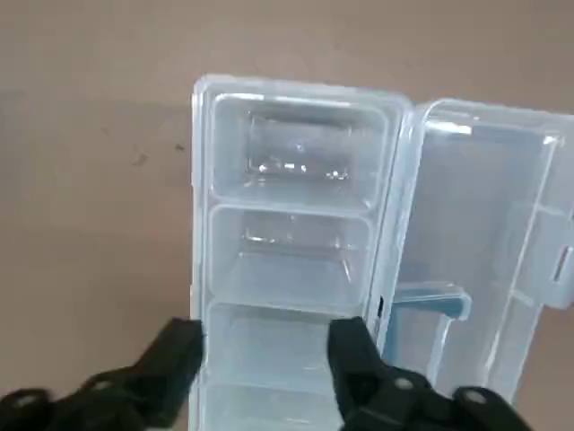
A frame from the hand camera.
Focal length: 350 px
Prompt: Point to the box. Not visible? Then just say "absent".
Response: (291, 241)

